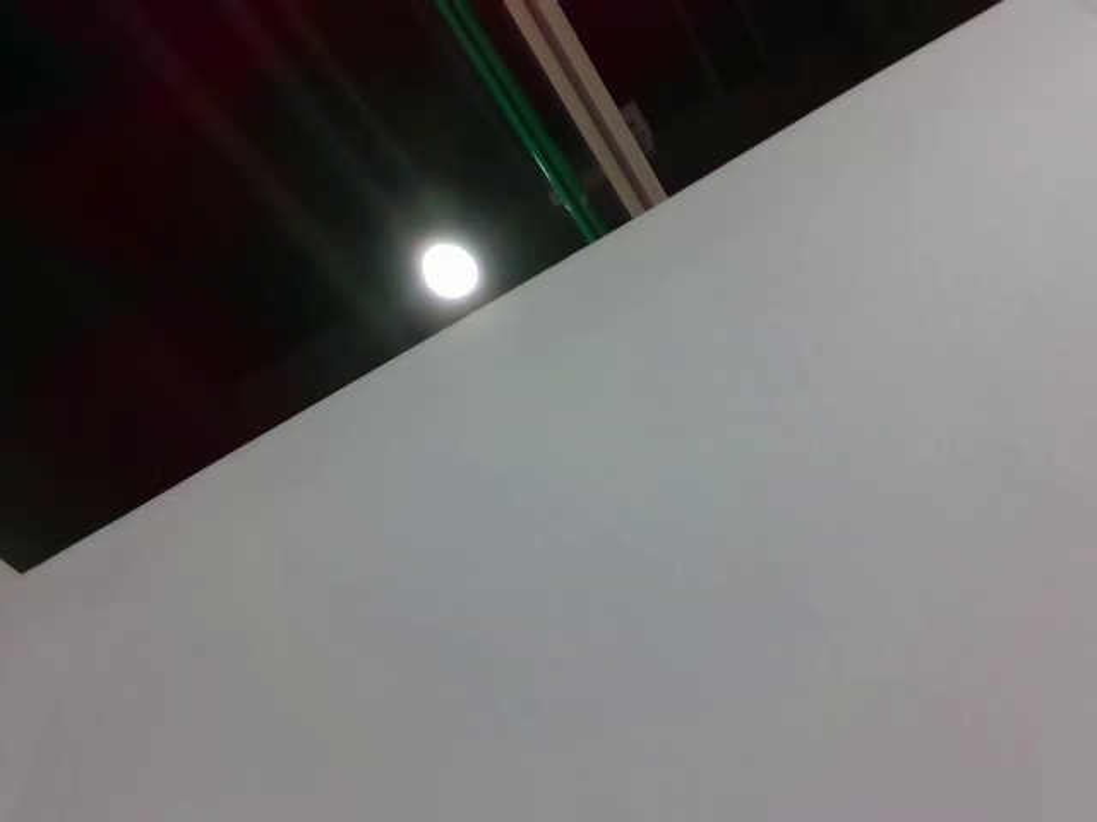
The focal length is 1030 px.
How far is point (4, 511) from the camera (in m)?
4.053
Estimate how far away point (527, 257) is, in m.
3.849
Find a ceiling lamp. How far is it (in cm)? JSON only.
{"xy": [449, 268], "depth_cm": 383.2}
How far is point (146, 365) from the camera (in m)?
3.890
